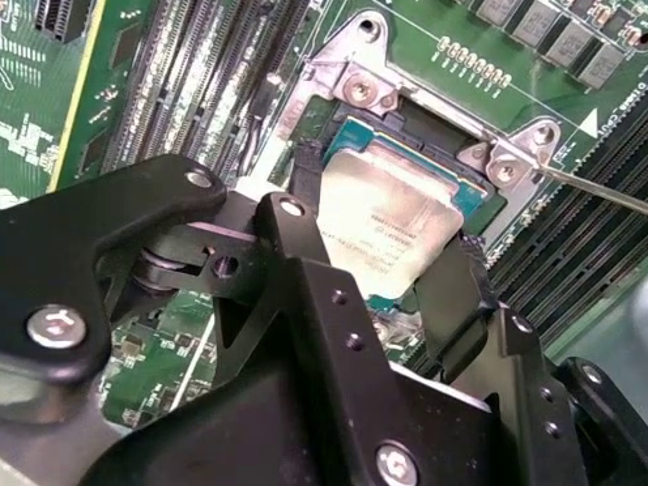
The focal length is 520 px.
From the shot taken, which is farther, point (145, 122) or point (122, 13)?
point (145, 122)

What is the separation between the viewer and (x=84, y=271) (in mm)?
72

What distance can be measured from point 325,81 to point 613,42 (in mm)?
73

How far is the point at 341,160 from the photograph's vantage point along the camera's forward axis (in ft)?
0.448

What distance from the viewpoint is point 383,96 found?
0.135 meters

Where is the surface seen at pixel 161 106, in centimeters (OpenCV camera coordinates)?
(-4.3, -3.6, 14.0)

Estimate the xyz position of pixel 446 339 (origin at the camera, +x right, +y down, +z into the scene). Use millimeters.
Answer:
(31, 24, 130)

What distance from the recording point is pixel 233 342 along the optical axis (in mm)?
105

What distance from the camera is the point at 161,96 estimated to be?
139mm

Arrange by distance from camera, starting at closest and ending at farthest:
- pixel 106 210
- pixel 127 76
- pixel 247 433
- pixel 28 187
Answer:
1. pixel 247 433
2. pixel 106 210
3. pixel 127 76
4. pixel 28 187

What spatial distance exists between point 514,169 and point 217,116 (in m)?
0.082

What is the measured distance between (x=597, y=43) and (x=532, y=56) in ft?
0.049

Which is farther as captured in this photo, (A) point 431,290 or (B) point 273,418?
(A) point 431,290

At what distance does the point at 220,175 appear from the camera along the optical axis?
15.1cm

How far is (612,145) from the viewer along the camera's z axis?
0.468 feet

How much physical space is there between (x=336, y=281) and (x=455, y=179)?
70 mm

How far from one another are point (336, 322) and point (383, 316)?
4.02 inches

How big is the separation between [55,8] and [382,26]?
0.252 ft

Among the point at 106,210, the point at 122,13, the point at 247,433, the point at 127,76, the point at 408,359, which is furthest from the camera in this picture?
the point at 408,359

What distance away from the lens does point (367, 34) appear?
0.130 m

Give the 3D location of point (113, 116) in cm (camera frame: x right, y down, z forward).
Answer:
(-5.5, -3.3, 13.6)

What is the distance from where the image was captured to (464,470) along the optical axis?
7.5 centimetres

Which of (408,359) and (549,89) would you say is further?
(408,359)
